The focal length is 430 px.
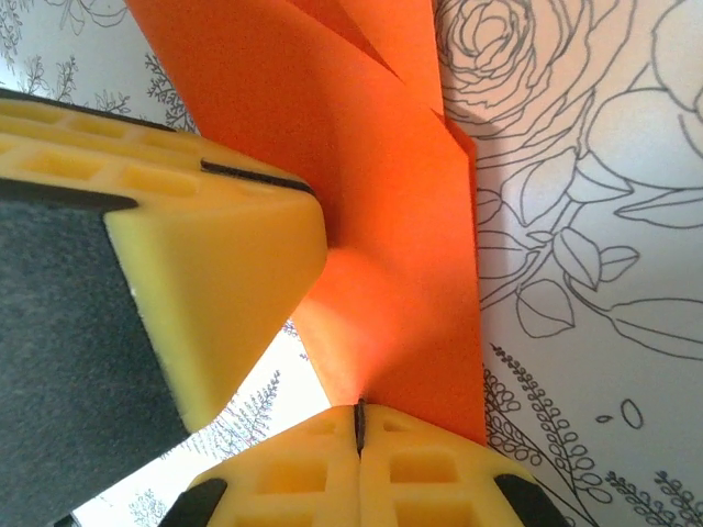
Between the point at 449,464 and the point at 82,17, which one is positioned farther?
the point at 82,17

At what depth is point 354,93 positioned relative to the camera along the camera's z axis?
73 mm

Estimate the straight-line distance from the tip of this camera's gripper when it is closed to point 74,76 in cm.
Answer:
14.0

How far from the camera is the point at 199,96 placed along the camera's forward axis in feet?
0.31

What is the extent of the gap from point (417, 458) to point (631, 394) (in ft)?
0.11

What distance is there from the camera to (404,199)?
73mm

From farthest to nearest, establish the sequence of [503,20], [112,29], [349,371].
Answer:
[112,29], [349,371], [503,20]

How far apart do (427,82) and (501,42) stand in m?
0.01

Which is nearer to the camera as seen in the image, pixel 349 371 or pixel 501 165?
pixel 501 165

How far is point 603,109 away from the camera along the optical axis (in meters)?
0.06

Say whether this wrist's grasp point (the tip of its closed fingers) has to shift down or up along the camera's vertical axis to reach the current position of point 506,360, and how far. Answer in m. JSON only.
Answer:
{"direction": "up", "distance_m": 0.019}

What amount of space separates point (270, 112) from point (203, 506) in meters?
0.07

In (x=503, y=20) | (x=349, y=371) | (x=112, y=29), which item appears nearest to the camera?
(x=503, y=20)

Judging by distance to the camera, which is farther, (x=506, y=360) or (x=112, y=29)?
(x=112, y=29)

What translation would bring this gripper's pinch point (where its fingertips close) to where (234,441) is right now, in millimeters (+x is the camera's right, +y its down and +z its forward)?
(-38, 19, 37)

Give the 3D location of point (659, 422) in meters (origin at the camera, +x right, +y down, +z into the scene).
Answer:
(0.043, 0.023, 0.060)

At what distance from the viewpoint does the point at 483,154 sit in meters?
0.07

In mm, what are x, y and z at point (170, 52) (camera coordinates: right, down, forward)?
(-42, -48, 96)

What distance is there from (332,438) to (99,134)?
69mm

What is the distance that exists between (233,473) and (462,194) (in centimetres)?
5.5

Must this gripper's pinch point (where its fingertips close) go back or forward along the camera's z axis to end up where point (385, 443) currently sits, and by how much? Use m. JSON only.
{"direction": "back", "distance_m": 0.021}

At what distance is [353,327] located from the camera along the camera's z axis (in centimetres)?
8.7

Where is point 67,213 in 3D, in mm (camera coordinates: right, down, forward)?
(-30, -5, 44)

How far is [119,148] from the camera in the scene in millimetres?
73

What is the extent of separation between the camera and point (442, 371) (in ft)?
0.26

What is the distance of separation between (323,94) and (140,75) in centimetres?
6.9

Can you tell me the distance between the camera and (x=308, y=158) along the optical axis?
0.08 m
